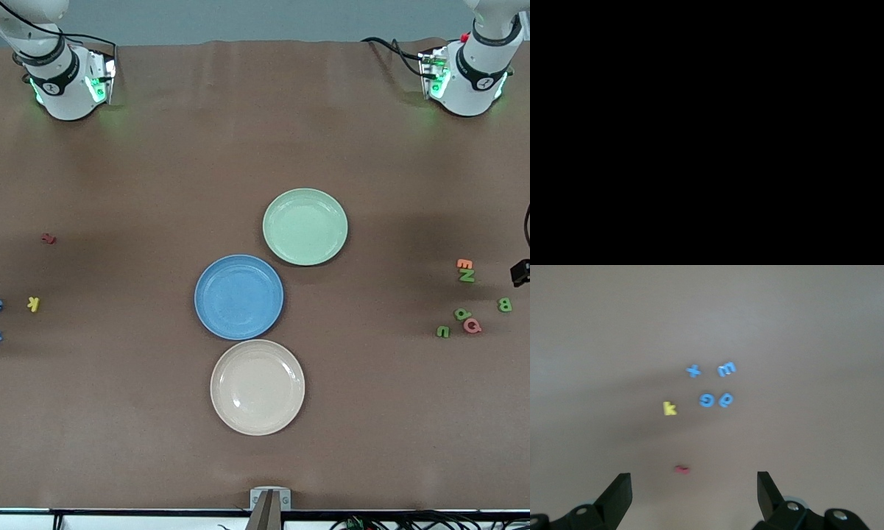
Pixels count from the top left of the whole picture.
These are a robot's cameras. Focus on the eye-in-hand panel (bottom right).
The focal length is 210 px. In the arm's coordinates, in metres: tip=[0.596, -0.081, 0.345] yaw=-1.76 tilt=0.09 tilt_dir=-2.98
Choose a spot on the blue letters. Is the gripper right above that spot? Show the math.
Blue letters: pixel (722, 371)
Where the gripper would land: (697, 394)
Gap right in the picture ≈ 0.057 m
Gap up in the picture ≈ 0.053 m
Picture right, in the arm's axes = (cos(yaw), sin(yaw)) = (cos(-1.76), sin(-1.76)) = (-0.188, -0.982)
Picture up, in the arm's axes = (-sin(yaw), cos(yaw)) = (0.982, -0.188)
Move = gap right × picture right + gap up × picture up = 0.057 × (-0.188, -0.982) + 0.053 × (0.982, -0.188) = (0.041, -0.066) m
New position = tip + move = (0.596, -0.081) + (0.041, -0.066) = (0.637, -0.147) m
Length of the move = √(0.041² + (-0.066)²) = 0.078 m
Lined up (within 0.02 m)? 0.078 ≥ 0.02, so no
